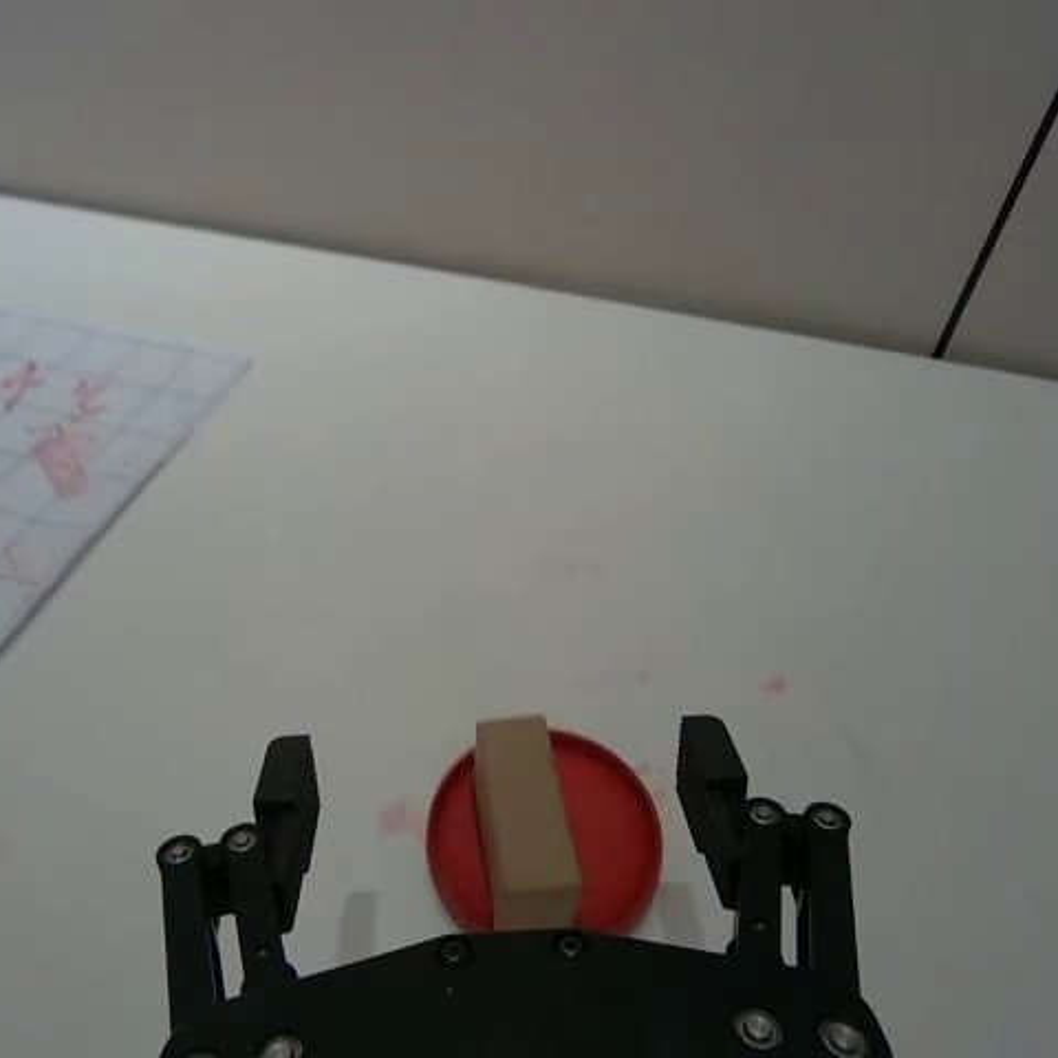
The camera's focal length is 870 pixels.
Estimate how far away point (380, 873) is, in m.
0.238
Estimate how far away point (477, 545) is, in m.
0.324
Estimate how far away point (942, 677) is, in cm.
29.5
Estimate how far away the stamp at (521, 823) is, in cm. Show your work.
Physical span ≈ 2.0 cm
Endpoints: (482, 829), (564, 817)
Apparent span = sqrt((564 - 482)^2 + (829 - 817)^2) = 83 px
Depth = focal length * physical span / apparent span = 870 * 2.0 / 83 = 21.0 cm
